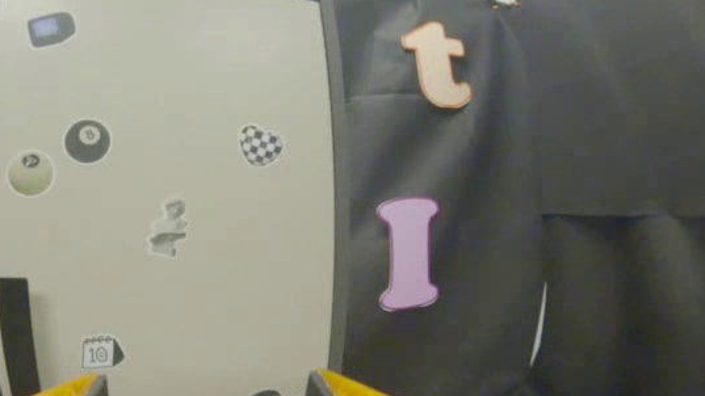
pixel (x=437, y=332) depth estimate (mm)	1068
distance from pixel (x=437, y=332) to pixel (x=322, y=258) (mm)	740
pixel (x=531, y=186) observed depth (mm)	1159
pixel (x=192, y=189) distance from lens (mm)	382
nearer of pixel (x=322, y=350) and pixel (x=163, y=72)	pixel (x=163, y=72)
